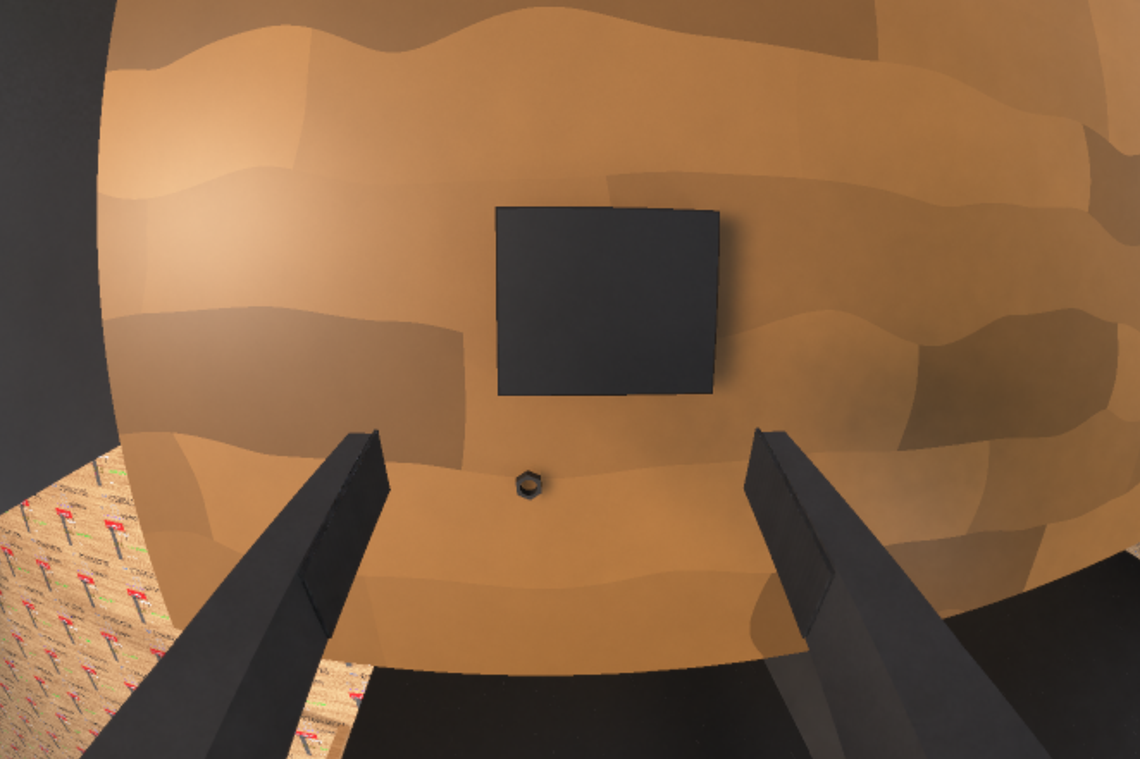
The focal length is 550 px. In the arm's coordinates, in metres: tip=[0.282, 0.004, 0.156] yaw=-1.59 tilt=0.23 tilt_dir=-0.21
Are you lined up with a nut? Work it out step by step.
Nut: at (524, 491)
Where the gripper would land: (555, 367)
Gap right in the picture ~ -0.013 m
Gap up in the picture ~ -0.054 m
Picture right, in the arm's axes = (cos(yaw), sin(yaw)) = (cos(-1.59), sin(-1.59)) = (-0.019, -1.000)
Picture up, in the arm's axes = (-sin(yaw), cos(yaw)) = (1.000, -0.019)
Move = gap right * picture right + gap up * picture up = -0.013 * (-0.019, -1.000) + (-0.054) * (1.000, -0.019) = (-0.054, 0.014) m
New position = tip + move = (0.282, 0.004) + (-0.054, 0.014) = (0.228, 0.018) m
Length of the move = sqrt((-0.054)**2 + 0.014**2) = 0.056 m
Lined up (within 0.02 m)? 0.056 >= 0.02, so no
